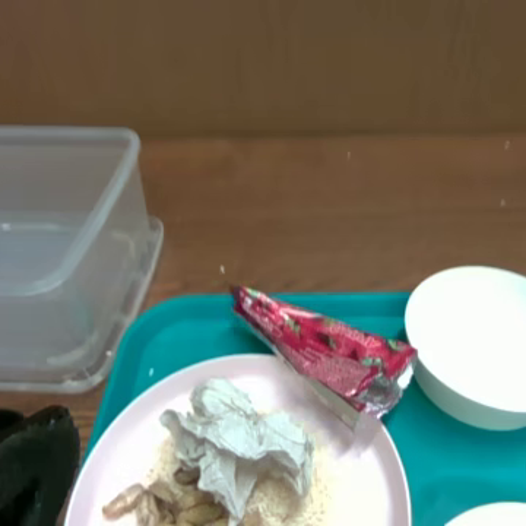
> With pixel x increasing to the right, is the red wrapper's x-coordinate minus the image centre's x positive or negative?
Positive.
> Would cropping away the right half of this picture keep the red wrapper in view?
No.
